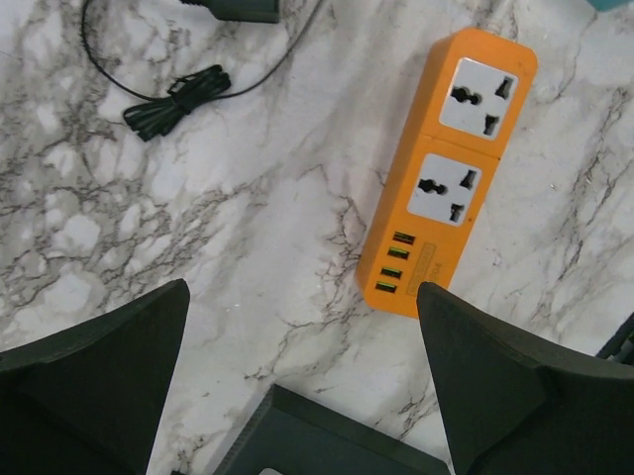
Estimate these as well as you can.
the orange power strip near (451, 169) forward separation from fingertips along the gripper's axis	8.4 cm
lateral move to align with the orange power strip near (451, 169)	7.8 cm to the right
